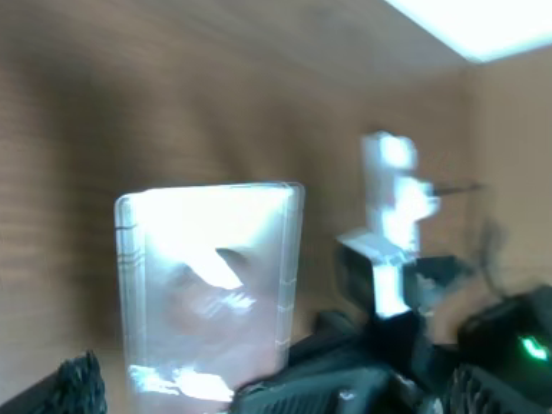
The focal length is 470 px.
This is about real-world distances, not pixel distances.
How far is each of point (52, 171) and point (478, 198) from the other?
806 millimetres

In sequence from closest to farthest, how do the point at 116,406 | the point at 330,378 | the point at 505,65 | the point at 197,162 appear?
the point at 330,378
the point at 116,406
the point at 197,162
the point at 505,65

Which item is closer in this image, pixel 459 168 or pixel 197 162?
pixel 197 162

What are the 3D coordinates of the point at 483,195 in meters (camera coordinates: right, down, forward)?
(0.414, -0.022, 0.925)

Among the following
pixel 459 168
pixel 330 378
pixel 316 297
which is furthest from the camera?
pixel 459 168

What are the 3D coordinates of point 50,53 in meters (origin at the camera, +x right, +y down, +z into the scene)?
(-0.142, -0.096, 0.296)

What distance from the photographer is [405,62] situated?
0.688 meters

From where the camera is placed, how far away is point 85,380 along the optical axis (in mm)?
89

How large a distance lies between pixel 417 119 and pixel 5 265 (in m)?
0.599

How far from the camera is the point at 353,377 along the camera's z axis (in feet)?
0.799

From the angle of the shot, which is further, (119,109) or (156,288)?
(119,109)

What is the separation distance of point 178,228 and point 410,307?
13.9 centimetres

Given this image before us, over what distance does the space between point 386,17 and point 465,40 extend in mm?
296

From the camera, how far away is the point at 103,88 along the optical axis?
32.2 cm

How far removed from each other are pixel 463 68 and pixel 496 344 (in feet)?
2.397

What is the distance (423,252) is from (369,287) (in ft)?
1.534

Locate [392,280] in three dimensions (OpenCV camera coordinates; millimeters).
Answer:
(63, 40, 251)

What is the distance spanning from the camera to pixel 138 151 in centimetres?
33.9

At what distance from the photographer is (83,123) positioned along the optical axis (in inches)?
12.18

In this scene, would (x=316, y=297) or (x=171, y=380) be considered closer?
(x=171, y=380)

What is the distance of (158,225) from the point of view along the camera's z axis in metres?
0.195

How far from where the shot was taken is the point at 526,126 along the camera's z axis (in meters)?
0.886

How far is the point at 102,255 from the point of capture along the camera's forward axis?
31.1cm
